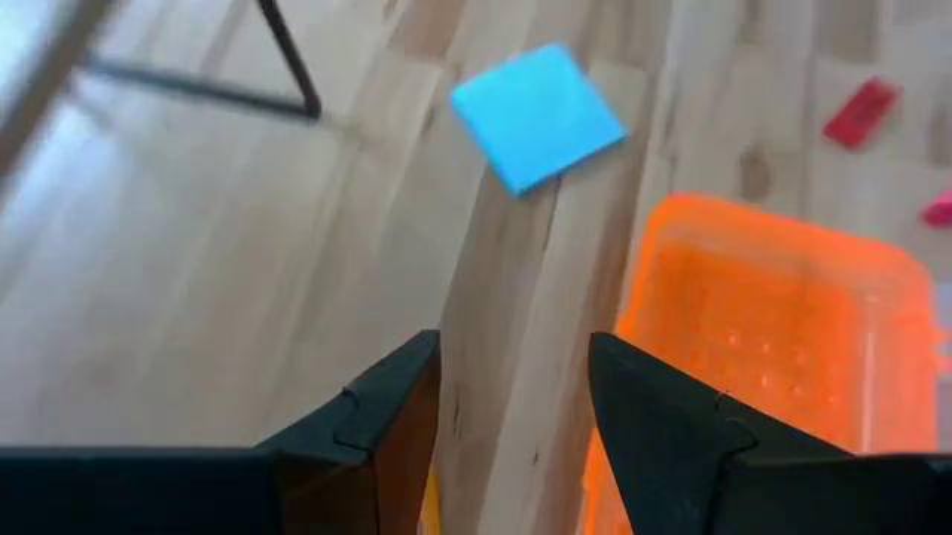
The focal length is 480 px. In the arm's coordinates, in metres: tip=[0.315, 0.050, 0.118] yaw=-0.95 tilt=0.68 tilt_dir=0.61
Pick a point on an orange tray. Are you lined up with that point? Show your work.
Orange tray: pixel (781, 305)
Going straight down, the gripper lands at: (498, 401)
Offset right in the picture: about 0.148 m
Offset up in the picture: about 0.049 m
Picture right, in the arm's axes = (cos(yaw), sin(yaw)) = (cos(-0.95), sin(-0.95)) = (0.582, -0.813)
Picture up, in the arm's axes = (-sin(yaw), cos(yaw)) = (0.813, 0.582)
Move = offset right * picture right + offset up * picture up = 0.148 * (0.582, -0.813) + 0.049 * (0.813, 0.582) = (0.126, -0.092) m
Target = tip + move = (0.315, 0.050) + (0.126, -0.092) = (0.441, -0.042) m
Distance to move = sqrt(0.126^2 + (-0.092)^2) = 0.156 m
Lined up (within 0.02 m)? 0.156 >= 0.02, so no
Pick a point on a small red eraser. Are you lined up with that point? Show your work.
Small red eraser: pixel (854, 124)
Going straight down, the gripper lands at: (498, 401)
Offset right in the picture: about 0.216 m
Offset up in the picture: about 0.161 m
Picture right, in the arm's axes = (cos(yaw), sin(yaw)) = (cos(-0.95), sin(-0.95)) = (0.582, -0.813)
Picture up, in the arm's axes = (-sin(yaw), cos(yaw)) = (0.813, 0.582)
Move = offset right * picture right + offset up * picture up = 0.216 * (0.582, -0.813) + 0.161 * (0.813, 0.582) = (0.257, -0.082) m
Target = tip + move = (0.315, 0.050) + (0.257, -0.082) = (0.572, -0.032) m
Distance to move = sqrt(0.257^2 + (-0.082)^2) = 0.270 m
Lined up (within 0.02 m)? 0.270 >= 0.02, so no
